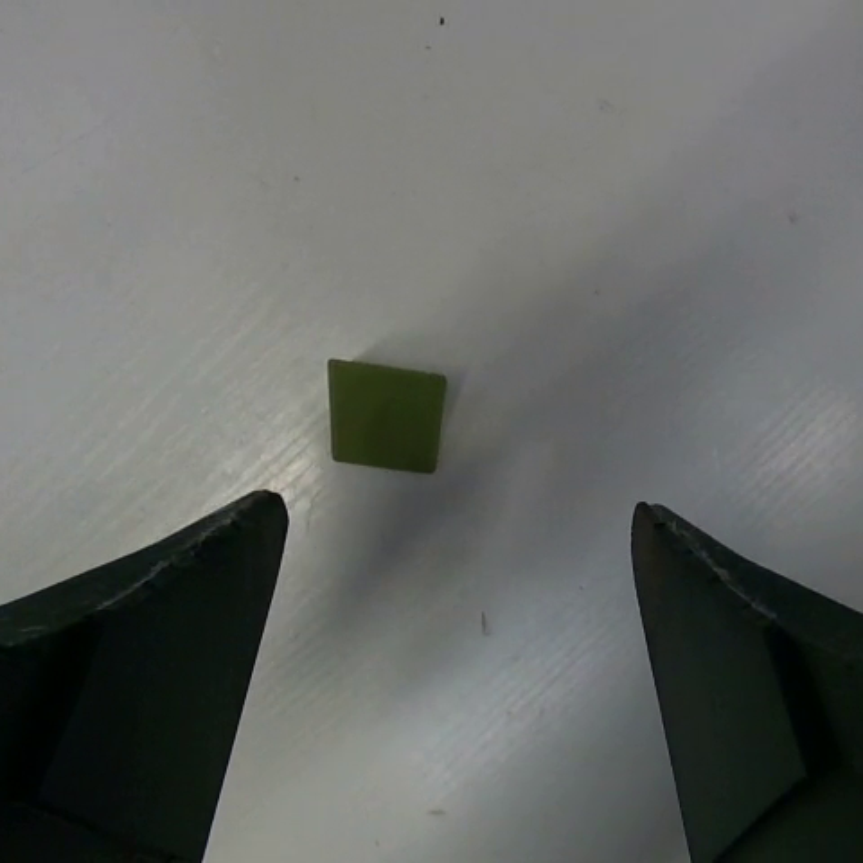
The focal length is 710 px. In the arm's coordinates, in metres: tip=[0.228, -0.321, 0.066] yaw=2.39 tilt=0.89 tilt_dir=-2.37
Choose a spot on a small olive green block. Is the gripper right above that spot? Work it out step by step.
Small olive green block: pixel (387, 409)
Where the gripper would land: (450, 497)
Error right in the picture ≈ -0.017 m
Error up in the picture ≈ 0.024 m
Picture right, in the arm's axes = (cos(yaw), sin(yaw)) = (cos(2.39), sin(2.39)) = (-0.731, 0.683)
Picture up, in the arm's axes = (-sin(yaw), cos(yaw)) = (-0.683, -0.731)
Move = error right × picture right + error up × picture up = -0.017 × (-0.731, 0.683) + 0.024 × (-0.683, -0.731) = (-0.004, -0.029) m
Target = tip + move = (0.228, -0.321) + (-0.004, -0.029) = (0.224, -0.350) m
Distance to move = √((-0.004)² + (-0.029)²) = 0.029 m
Lined up (within 0.02 m)? 0.029 ≥ 0.02, so no
